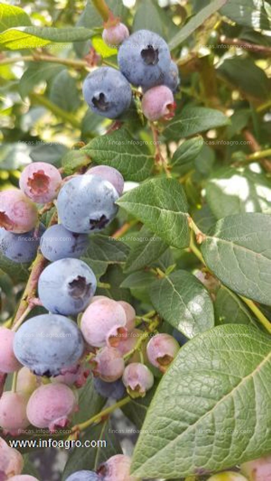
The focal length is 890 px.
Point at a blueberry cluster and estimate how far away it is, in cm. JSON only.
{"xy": [137, 72], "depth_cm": 24.3}
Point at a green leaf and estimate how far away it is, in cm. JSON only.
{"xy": [161, 209], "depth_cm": 21.8}
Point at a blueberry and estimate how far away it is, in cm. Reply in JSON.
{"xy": [48, 344], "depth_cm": 19.7}
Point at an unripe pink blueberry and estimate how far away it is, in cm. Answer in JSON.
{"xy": [51, 406], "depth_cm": 21.2}
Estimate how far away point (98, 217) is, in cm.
20.8
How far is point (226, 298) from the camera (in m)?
0.238
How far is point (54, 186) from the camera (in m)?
0.216
